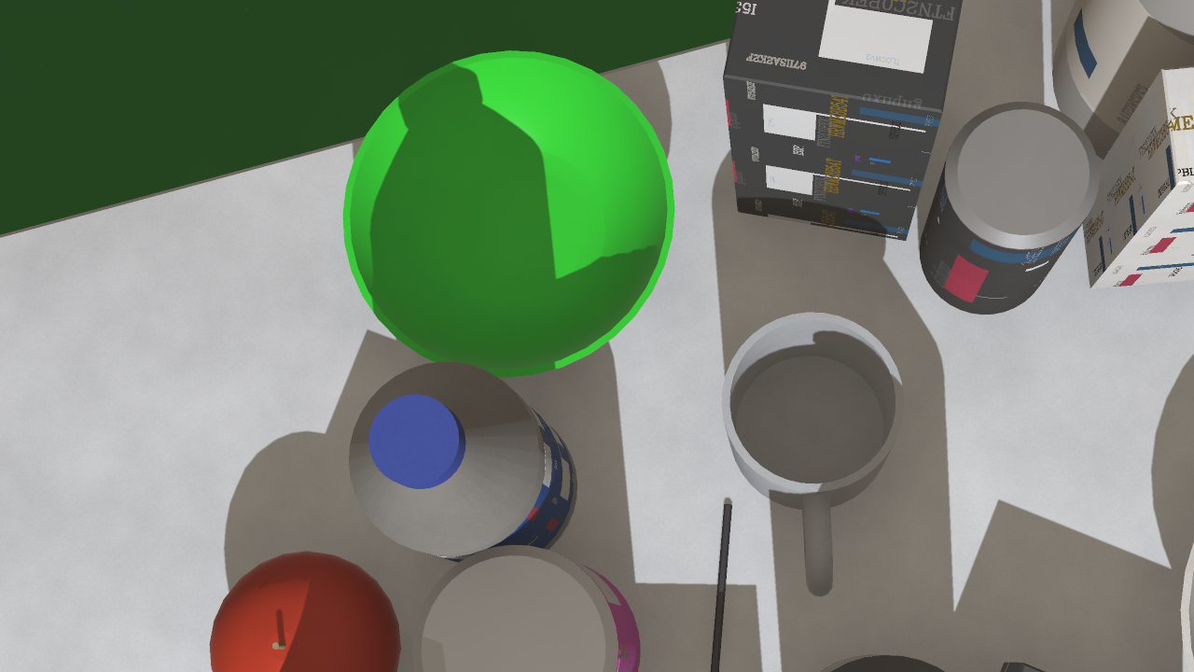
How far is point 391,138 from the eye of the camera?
773 millimetres

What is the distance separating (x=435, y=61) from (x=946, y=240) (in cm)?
104.4

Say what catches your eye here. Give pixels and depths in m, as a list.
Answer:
- bottle [460,464]: 0.614 m
- can [1006,205]: 0.639 m

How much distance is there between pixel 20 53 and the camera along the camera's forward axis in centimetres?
171.2

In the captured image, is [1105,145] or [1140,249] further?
[1105,145]

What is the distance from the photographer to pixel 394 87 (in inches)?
65.73

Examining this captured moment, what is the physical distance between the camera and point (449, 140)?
0.79m

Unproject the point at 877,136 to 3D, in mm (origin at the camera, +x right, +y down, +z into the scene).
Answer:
(96, -68, 633)

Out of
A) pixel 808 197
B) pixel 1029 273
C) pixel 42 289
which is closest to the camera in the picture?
pixel 1029 273

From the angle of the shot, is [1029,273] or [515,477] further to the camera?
[1029,273]

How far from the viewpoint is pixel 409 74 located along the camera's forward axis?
5.480 ft

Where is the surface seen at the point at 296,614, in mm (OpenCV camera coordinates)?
(-115, 106, 707)

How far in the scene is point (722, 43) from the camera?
0.80 metres

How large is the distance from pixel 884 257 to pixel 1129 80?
0.14 m

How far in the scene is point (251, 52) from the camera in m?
1.69

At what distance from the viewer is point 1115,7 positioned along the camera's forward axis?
65.0 centimetres

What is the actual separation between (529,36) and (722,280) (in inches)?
36.37

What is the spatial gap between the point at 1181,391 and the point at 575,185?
26.5 cm
